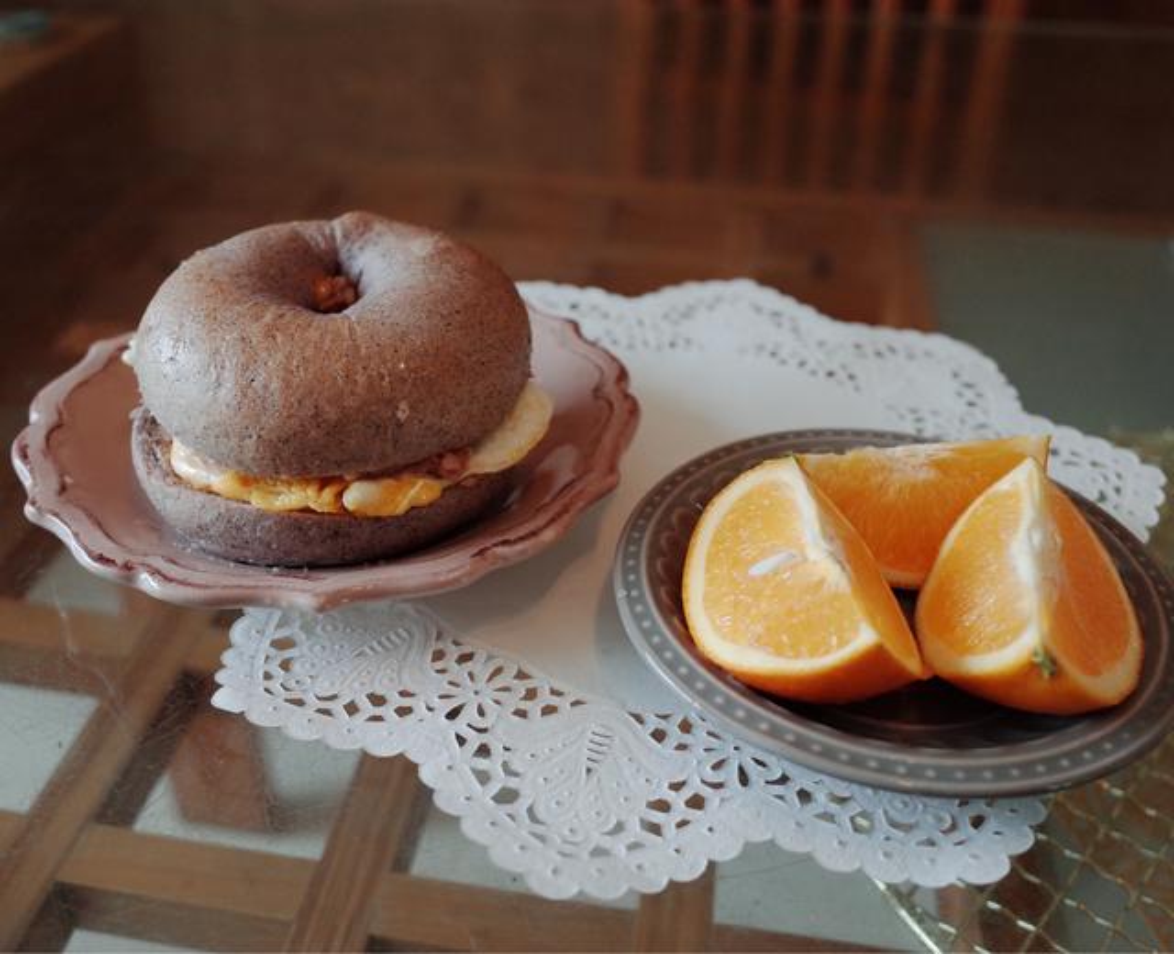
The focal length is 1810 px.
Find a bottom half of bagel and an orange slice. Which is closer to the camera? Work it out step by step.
Bottom half of bagel: at (296, 525), depth ≈ 47.3 cm
Orange slice: at (1030, 604), depth ≈ 42.4 cm
Comparison: 42.4 < 47.3
Answer: orange slice
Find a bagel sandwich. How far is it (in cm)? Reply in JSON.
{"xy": [331, 393], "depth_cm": 46.4}
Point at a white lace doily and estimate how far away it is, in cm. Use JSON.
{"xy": [573, 670], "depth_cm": 46.8}
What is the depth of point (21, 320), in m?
0.629
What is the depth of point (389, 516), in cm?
47.6
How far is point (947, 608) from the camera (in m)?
0.442
